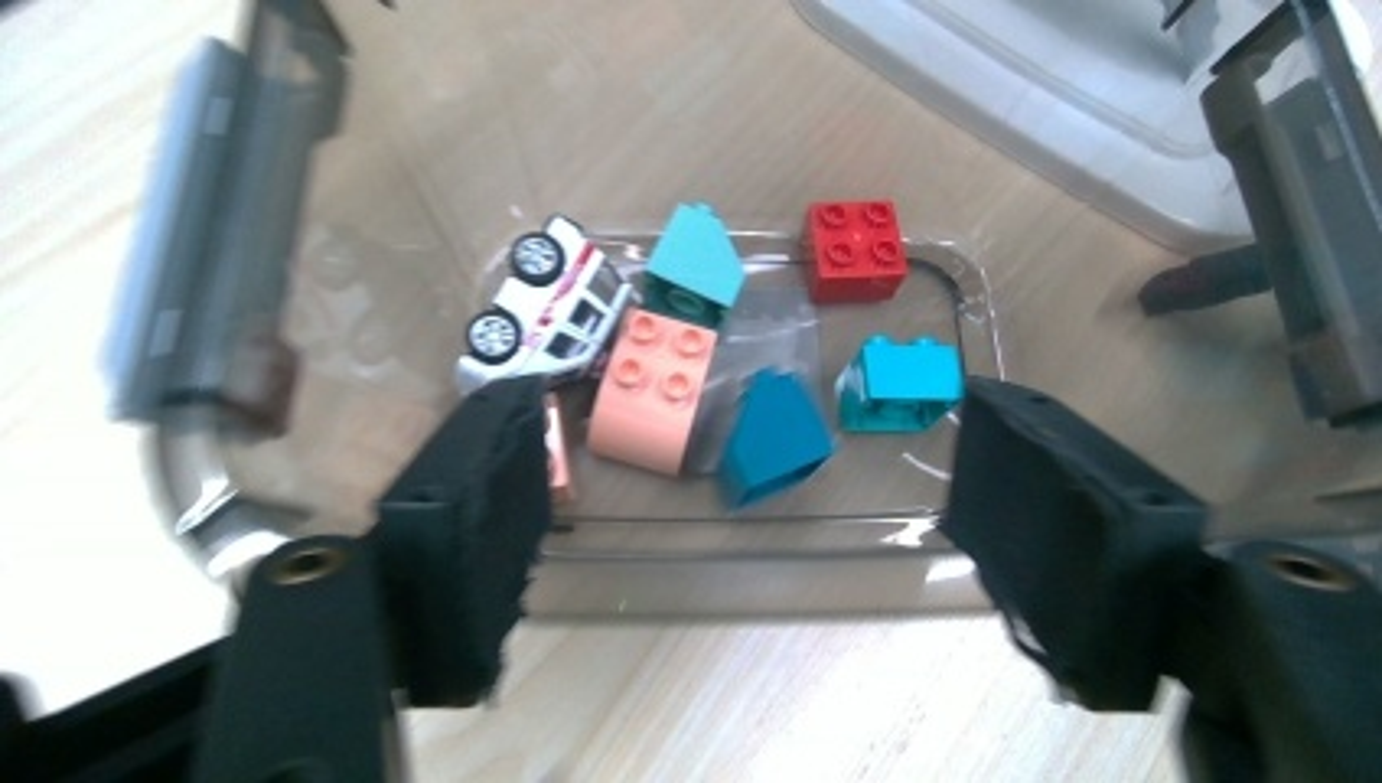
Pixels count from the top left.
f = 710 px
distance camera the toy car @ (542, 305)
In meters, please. 0.218 m
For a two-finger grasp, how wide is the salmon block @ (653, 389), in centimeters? 3.2 cm
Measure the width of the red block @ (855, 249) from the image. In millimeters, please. 35 mm
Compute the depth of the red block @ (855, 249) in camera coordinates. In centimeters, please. 25.3 cm
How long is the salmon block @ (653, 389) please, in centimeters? 5.1 cm
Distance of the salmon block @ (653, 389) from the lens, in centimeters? 22.9 cm
